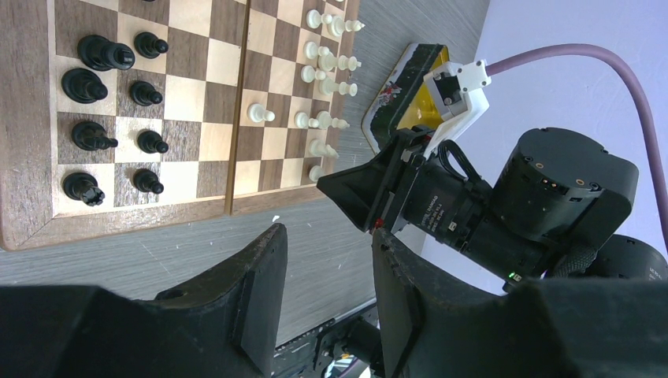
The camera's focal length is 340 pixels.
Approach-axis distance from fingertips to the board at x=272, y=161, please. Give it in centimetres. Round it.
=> 15 centimetres
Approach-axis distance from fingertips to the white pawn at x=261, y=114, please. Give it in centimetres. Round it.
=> 15 centimetres
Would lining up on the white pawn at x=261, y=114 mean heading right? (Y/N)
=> N
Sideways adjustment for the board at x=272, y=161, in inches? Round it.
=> left by 2 inches
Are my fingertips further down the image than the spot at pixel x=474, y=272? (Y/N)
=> N
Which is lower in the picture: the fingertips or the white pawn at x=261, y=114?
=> the fingertips
